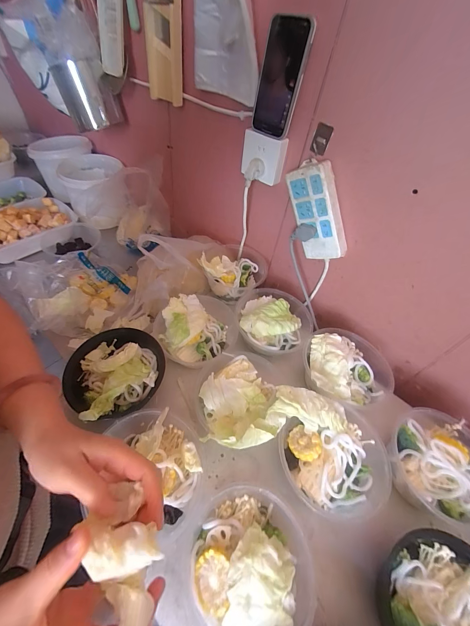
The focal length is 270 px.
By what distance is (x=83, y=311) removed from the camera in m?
0.721

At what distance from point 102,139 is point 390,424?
123.1 cm

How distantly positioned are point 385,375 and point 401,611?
33.2 centimetres

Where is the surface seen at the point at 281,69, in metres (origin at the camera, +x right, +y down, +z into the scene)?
(0.081, -0.437, 0.458)

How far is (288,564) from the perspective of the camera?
37.2 cm

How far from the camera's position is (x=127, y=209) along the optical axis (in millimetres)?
879

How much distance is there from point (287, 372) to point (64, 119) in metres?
1.707

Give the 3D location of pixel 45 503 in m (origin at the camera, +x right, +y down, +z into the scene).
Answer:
(-0.248, 0.244, 0.364)

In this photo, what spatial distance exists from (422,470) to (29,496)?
566 millimetres

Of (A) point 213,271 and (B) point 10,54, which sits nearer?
(A) point 213,271

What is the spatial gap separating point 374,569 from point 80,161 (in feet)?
4.406

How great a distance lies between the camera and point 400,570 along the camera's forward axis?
40.2 cm

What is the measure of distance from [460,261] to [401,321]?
15.7cm

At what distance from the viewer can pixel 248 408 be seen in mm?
485

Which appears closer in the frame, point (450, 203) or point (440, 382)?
point (450, 203)

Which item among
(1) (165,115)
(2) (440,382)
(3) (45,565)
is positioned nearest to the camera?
(3) (45,565)

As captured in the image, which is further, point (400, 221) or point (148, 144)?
point (148, 144)

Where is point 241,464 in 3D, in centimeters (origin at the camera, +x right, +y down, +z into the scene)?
(0.8, 25.5, 49.2)

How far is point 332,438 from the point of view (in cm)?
46.7

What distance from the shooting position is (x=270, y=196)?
25.46 inches

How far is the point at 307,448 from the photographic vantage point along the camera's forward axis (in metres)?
0.453

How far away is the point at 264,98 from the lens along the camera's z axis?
0.504 m

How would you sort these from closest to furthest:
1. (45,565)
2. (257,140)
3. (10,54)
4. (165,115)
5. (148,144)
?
(45,565)
(257,140)
(165,115)
(148,144)
(10,54)
